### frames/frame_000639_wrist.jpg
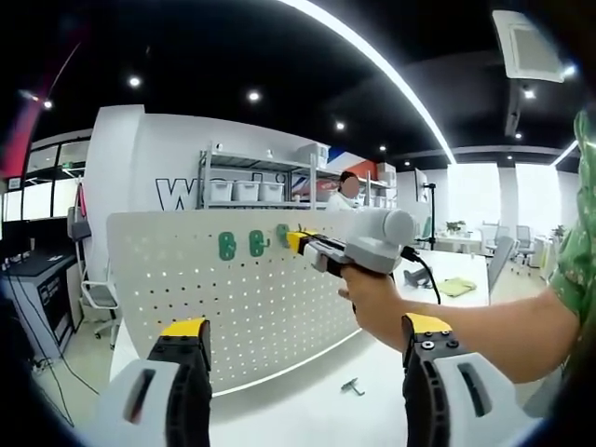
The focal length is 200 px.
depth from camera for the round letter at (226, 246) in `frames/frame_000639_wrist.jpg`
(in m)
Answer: 0.3 meters
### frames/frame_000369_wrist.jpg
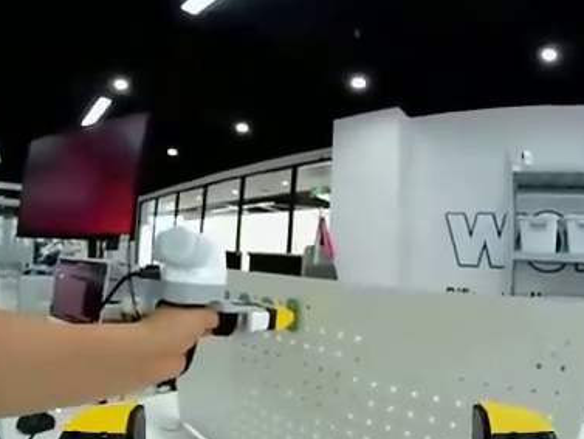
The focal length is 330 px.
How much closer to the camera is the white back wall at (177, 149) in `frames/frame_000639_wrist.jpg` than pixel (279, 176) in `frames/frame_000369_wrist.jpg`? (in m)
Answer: 2.5 meters
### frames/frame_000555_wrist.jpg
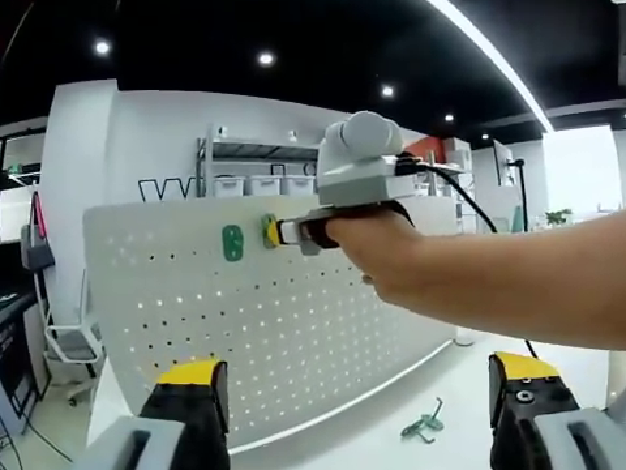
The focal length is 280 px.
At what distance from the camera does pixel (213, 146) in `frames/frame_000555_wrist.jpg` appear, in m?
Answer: 2.1 meters
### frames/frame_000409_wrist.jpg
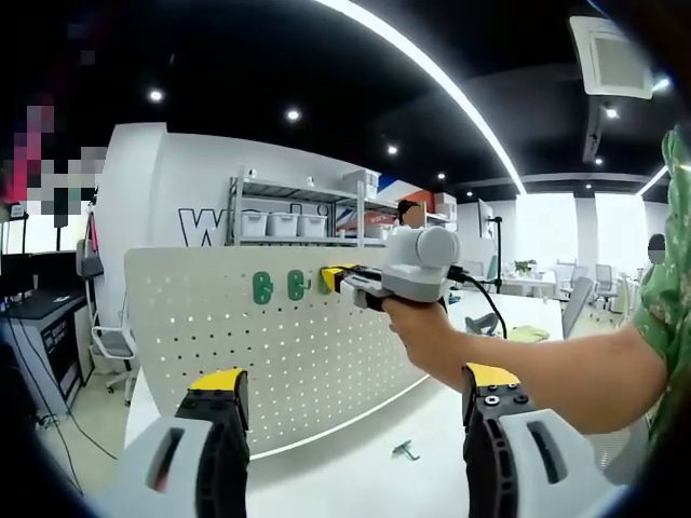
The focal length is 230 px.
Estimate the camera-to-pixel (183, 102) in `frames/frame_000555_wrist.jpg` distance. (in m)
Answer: 2.4 meters
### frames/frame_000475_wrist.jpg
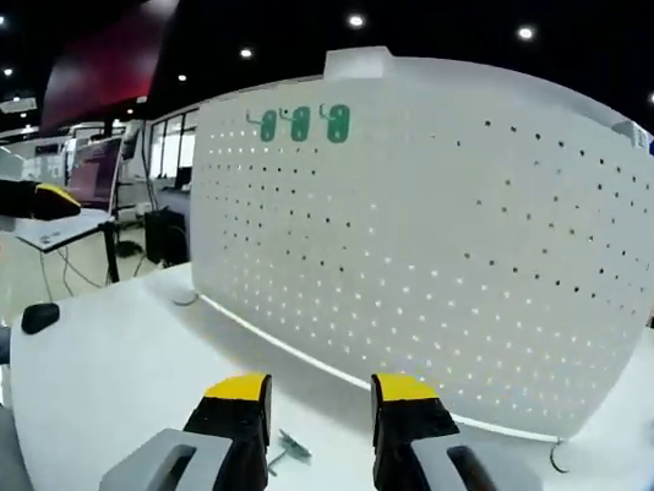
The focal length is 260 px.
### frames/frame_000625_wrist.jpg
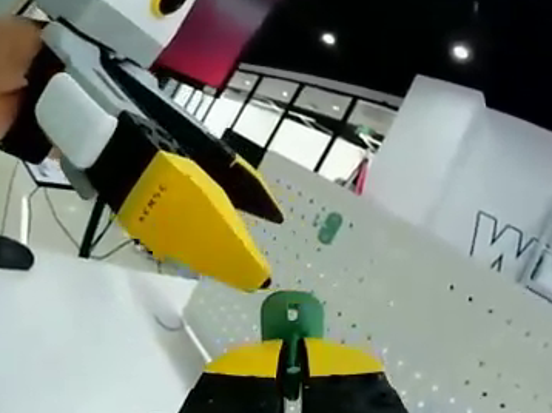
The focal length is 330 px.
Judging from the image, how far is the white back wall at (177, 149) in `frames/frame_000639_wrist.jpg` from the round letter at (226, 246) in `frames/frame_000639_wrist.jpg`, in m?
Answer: 2.6 meters
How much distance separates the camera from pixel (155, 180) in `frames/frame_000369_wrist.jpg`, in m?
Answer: 6.4 meters
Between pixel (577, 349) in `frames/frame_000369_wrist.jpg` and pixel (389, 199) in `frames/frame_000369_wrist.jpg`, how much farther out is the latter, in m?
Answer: 2.5 meters
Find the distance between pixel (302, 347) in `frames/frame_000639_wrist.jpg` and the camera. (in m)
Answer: 0.4 meters
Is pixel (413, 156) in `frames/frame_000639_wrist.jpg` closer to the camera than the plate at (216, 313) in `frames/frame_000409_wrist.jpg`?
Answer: No
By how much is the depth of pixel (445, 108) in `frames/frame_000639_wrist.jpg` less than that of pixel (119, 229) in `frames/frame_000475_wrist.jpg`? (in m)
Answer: 1.0 meters
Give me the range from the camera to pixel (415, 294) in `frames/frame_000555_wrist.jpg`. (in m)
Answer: 0.2 meters
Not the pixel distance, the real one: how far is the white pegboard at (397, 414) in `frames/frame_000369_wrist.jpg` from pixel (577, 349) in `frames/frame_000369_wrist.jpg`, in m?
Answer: 0.2 meters
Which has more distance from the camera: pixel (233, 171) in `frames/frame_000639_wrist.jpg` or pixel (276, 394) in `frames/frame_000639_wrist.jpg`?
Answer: Pixel (233, 171) in `frames/frame_000639_wrist.jpg`
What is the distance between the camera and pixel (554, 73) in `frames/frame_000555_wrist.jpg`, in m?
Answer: 2.2 meters
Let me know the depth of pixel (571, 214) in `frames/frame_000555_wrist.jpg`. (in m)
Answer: 2.5 meters
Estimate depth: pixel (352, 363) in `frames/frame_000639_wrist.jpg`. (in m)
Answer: 0.4 meters
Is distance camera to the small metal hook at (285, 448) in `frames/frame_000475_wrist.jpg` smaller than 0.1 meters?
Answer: No
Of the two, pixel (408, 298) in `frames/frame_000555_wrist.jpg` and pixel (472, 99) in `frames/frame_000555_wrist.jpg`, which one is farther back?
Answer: Pixel (472, 99) in `frames/frame_000555_wrist.jpg`
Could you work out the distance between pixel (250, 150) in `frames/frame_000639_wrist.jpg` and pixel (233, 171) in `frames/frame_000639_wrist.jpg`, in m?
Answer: 0.4 meters
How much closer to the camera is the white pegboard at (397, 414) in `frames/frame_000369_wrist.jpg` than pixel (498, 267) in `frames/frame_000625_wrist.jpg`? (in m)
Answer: 1.8 meters
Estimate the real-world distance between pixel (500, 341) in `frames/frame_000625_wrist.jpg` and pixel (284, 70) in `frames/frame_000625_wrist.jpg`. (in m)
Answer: 5.5 meters
